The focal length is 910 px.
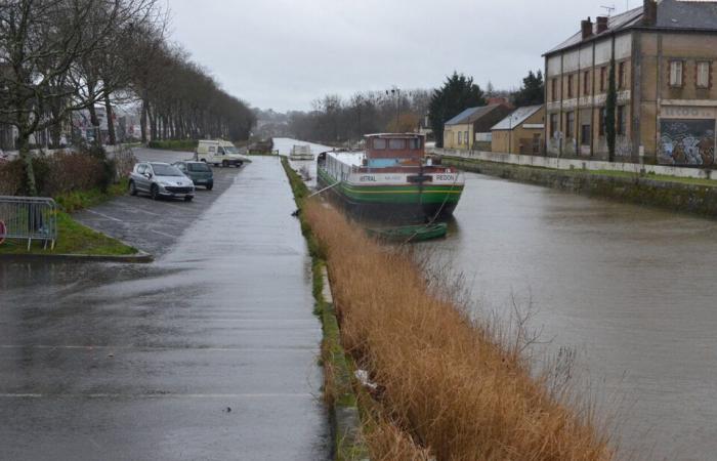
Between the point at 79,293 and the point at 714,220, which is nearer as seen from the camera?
the point at 79,293

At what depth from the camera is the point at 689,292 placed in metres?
19.5

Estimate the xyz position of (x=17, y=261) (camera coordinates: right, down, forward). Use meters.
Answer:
(-6.48, 0.59, 17.28)

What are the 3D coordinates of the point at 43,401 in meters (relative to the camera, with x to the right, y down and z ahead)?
(-2.76, 1.50, 7.97)

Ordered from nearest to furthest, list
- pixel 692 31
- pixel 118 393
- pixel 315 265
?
pixel 118 393 → pixel 315 265 → pixel 692 31

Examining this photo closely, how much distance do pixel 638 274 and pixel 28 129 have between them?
47.7ft

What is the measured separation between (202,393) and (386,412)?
6.58 ft

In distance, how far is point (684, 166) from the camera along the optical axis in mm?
55062

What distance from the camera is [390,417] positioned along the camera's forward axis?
6.89 m

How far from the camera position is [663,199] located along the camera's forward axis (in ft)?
129

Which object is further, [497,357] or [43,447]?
[497,357]

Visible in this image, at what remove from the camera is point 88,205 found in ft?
98.5

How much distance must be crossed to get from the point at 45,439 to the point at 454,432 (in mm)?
3082

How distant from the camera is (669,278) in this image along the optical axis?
21.5 m

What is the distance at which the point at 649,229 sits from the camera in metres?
32.4

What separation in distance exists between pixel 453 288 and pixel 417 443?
8.45 meters

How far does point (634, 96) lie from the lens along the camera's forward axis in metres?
55.7

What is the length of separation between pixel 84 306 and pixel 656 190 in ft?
107

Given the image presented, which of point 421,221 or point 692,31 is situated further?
point 692,31

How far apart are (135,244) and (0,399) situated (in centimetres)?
1344

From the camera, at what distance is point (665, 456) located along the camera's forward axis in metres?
8.94

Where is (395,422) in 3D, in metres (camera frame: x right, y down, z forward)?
(0.28, 1.44, 6.82)

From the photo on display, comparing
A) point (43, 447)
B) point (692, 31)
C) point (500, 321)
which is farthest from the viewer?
point (692, 31)
